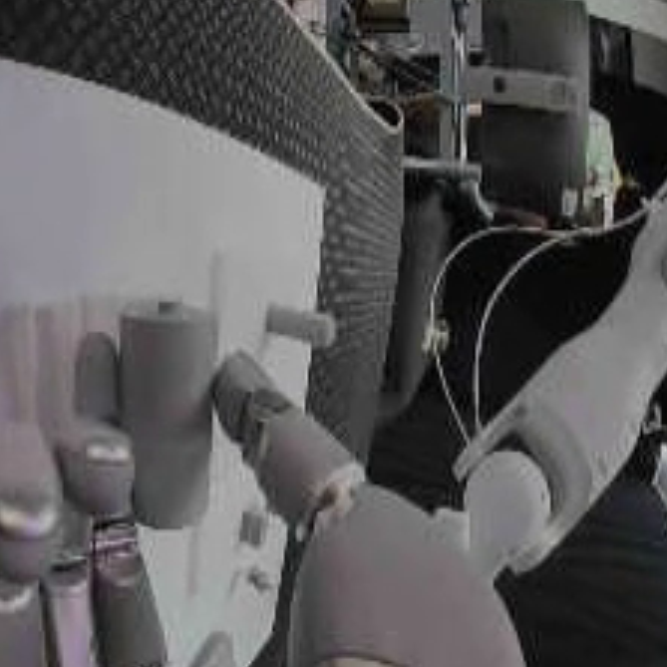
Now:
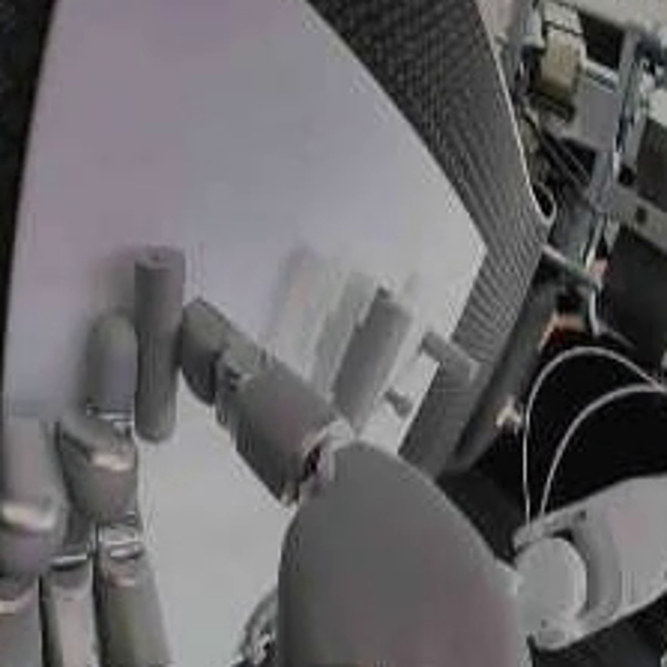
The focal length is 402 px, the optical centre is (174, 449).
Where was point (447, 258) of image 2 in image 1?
[266, 224]
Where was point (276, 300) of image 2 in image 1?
[3, 387]
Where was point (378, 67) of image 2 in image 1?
[50, 54]
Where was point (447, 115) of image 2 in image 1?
[197, 62]
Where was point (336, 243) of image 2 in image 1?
[68, 280]
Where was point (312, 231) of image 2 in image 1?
[21, 286]
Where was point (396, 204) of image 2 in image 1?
[151, 193]
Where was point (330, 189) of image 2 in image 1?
[27, 226]
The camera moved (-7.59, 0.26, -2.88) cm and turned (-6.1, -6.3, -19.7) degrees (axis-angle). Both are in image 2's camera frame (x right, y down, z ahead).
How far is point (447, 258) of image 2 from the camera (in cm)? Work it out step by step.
In image 1: (266, 224)
Lens distortion: too large to triangulate
Estimated depth ≈ 24.1 cm
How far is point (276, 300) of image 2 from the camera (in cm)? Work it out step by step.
In image 1: (3, 387)
Lens distortion: too large to triangulate
Estimated depth ≈ 16.1 cm
